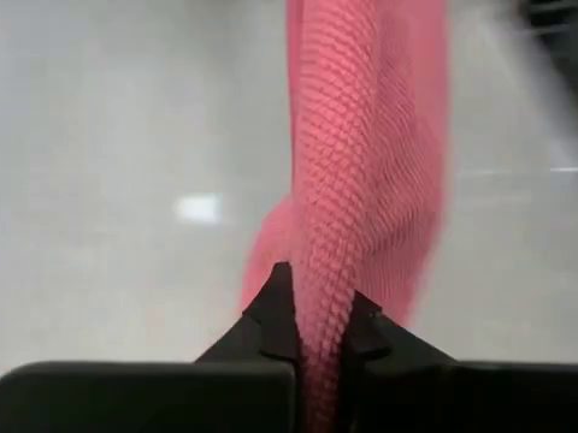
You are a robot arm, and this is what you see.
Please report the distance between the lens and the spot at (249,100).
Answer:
Depth: 16.3 inches.
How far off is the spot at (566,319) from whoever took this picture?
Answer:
Maybe 12.2 inches.
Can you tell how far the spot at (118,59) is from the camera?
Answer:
It's roughly 17.3 inches from the lens.
